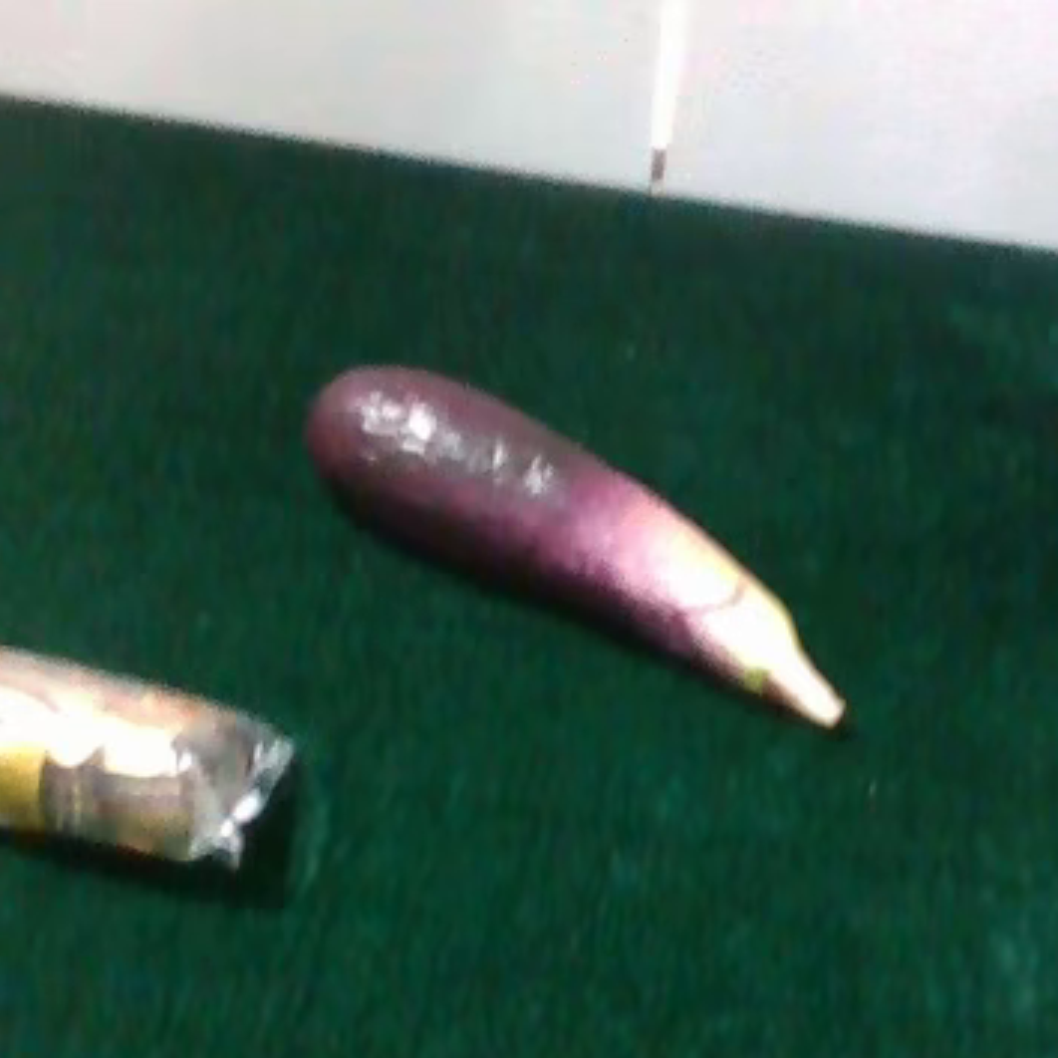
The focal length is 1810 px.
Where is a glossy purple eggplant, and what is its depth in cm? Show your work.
Pixel: (431, 461)
Endpoints: (313, 410), (794, 621)
Apparent size = √((794 - 313)² + (621 - 410)²) = 525 px
Real size ≈ 14.8 cm
Distance from the camera = focal length × real size / apparent size = 1810 × 14.8 / 525 = 51.0 cm
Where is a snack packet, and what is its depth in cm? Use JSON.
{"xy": [13, 739], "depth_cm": 42.6}
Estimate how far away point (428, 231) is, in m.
0.631
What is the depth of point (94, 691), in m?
0.439
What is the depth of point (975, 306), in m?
0.638
